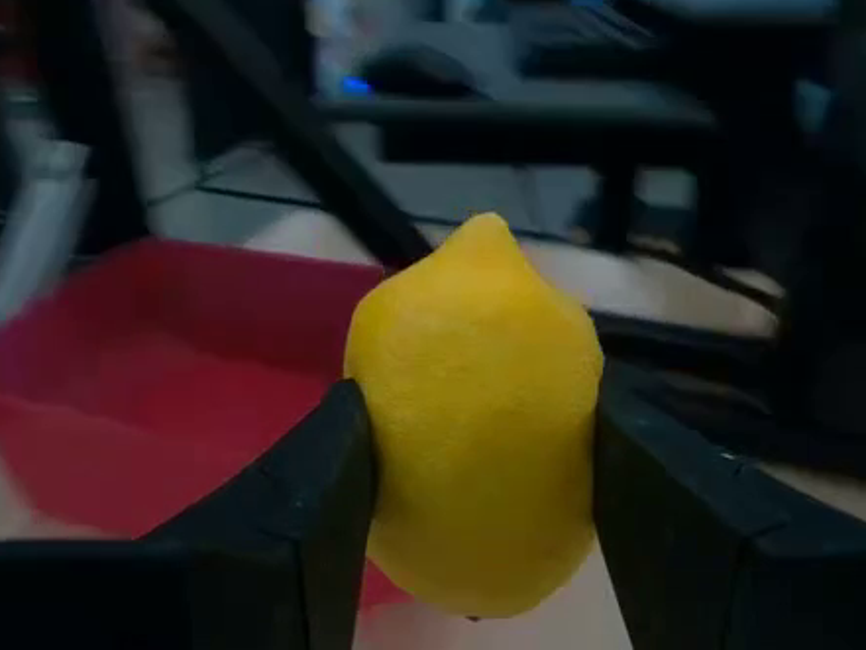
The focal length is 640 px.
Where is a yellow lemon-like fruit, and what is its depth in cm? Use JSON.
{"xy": [474, 354], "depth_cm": 9.1}
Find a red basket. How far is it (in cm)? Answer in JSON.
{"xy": [128, 393], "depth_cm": 29.5}
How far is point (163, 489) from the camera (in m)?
0.207
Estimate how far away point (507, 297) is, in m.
0.095
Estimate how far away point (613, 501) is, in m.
0.089
